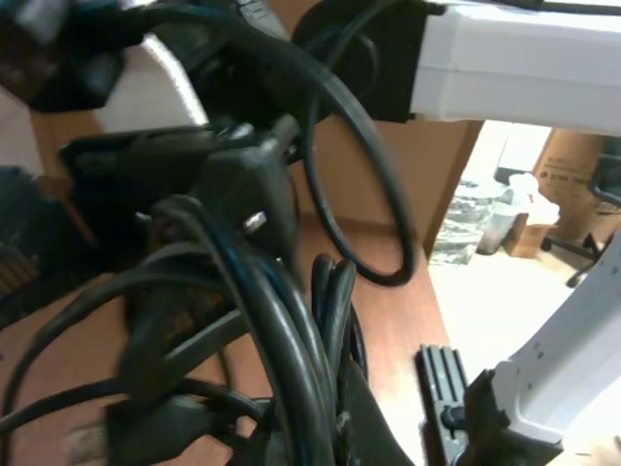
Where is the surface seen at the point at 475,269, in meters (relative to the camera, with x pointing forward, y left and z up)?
(2.314, -0.929, -0.207)

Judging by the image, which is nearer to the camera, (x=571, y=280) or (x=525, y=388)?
(x=525, y=388)

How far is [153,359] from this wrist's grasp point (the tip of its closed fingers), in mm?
55

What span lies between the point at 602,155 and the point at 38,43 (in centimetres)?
254.3

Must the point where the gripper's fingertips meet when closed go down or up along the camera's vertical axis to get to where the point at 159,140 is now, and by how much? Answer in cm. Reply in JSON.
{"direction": "up", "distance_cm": 7.1}

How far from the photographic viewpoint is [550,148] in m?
2.410

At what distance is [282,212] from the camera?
6.06 inches

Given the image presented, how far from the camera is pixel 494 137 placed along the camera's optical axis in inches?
96.32

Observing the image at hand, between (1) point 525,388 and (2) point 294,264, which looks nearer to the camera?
(2) point 294,264

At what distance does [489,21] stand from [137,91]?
0.534 feet

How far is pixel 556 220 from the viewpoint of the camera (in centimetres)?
261.0

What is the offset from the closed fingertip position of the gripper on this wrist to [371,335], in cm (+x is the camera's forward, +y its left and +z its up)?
(55.4, -9.2, -12.6)

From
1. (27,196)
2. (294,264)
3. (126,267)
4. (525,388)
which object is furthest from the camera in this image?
(525,388)

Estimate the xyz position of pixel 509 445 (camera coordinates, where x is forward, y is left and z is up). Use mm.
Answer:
(354, -173, -185)

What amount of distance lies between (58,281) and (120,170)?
0.067 m

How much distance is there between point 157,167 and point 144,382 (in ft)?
0.280

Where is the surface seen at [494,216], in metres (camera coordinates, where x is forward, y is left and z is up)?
(2.298, -1.033, 0.091)

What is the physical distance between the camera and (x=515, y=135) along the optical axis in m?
2.445

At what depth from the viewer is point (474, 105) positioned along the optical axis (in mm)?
217

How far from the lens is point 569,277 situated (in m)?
2.369

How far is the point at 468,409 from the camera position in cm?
40.6

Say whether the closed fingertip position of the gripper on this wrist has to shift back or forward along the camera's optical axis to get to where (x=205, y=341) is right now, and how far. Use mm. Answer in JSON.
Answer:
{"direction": "forward", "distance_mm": 41}

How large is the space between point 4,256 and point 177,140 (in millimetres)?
89

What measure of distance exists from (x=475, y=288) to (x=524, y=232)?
1.713ft

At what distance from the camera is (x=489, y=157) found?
2.465 meters

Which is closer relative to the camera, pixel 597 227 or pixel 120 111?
pixel 120 111

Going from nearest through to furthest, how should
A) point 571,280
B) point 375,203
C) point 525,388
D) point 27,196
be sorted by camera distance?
point 27,196 → point 525,388 → point 375,203 → point 571,280
